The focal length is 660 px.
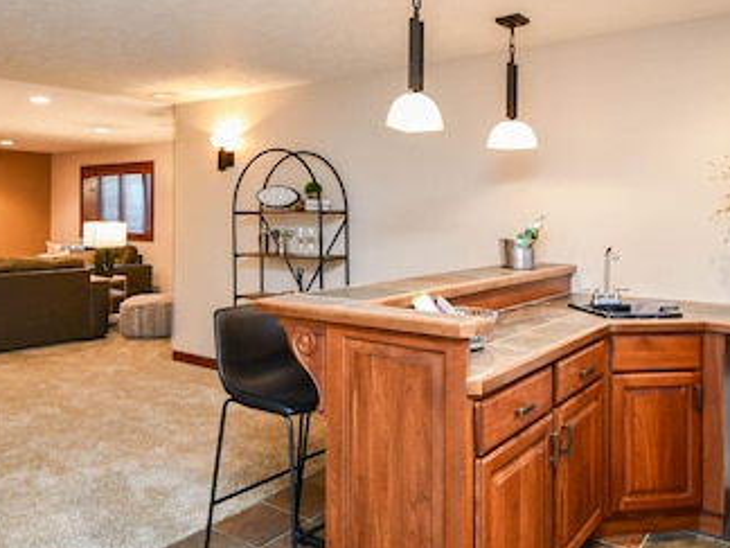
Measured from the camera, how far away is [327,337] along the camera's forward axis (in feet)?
6.95

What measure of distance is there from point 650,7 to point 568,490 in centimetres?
229

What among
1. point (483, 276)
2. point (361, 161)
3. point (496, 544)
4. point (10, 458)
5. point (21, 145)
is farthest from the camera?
point (21, 145)

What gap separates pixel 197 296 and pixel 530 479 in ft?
13.9

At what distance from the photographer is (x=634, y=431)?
114 inches

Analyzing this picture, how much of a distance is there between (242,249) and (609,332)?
3474 mm

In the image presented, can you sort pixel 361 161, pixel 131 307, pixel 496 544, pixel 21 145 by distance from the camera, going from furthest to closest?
1. pixel 21 145
2. pixel 131 307
3. pixel 361 161
4. pixel 496 544

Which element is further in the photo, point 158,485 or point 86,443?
point 86,443

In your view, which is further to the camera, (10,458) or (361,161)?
(361,161)

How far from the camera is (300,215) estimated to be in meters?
5.13

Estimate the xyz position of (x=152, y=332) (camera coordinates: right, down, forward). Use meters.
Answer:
(-2.34, 0.62, 7.45)

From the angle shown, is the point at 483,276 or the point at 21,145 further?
the point at 21,145

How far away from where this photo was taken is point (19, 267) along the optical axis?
6608 millimetres

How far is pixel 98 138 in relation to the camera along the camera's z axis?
29.9ft

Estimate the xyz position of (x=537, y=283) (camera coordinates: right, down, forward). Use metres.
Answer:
(0.90, 0.04, 3.48)

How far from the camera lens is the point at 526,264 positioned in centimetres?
358

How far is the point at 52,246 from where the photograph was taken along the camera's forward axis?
33.1 ft

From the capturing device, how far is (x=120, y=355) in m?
6.52

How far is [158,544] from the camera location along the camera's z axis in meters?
2.90

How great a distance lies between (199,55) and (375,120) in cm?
129

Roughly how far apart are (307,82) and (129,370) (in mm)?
2925

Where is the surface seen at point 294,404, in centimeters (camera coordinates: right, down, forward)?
(-24, 44, 237)

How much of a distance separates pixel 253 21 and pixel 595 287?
2.40m
